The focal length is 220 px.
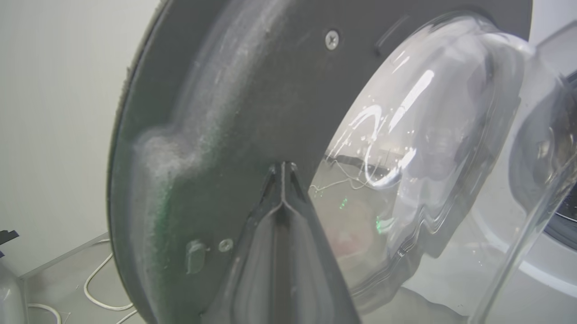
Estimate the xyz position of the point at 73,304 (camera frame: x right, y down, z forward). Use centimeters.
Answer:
(-61.4, 43.0, 60.2)

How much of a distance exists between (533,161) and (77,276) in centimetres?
118.8

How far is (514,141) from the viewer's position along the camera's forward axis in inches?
13.49

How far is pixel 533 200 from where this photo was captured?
35.2 cm

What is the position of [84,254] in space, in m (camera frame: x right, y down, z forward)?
(-0.718, 0.353, 0.761)

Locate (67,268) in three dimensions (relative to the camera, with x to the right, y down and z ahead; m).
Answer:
(-0.732, 0.377, 0.706)

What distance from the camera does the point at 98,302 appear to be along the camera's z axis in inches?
23.88

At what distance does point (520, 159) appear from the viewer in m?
0.348

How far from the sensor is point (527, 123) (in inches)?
12.69

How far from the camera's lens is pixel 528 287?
14.92 inches

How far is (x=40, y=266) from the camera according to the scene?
681 mm

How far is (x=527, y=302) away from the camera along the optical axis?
0.389 m

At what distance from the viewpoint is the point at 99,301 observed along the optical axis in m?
0.616
